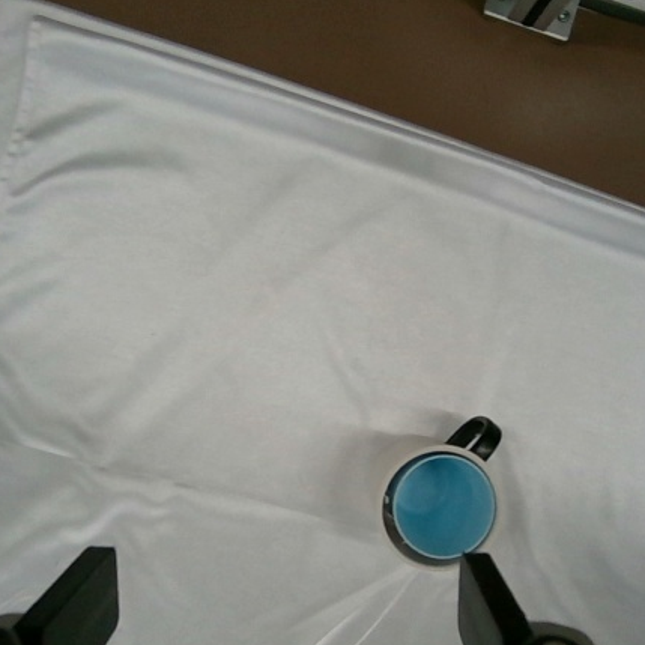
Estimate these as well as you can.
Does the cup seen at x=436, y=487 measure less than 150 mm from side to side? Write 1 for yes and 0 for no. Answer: 1
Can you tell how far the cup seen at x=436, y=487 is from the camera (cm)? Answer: 44.6 cm, roughly.
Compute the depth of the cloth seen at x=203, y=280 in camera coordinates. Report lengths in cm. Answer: I'd estimate 50.0 cm.
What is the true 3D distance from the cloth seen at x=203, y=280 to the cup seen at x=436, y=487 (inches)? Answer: About 10.1 in, straight-line.
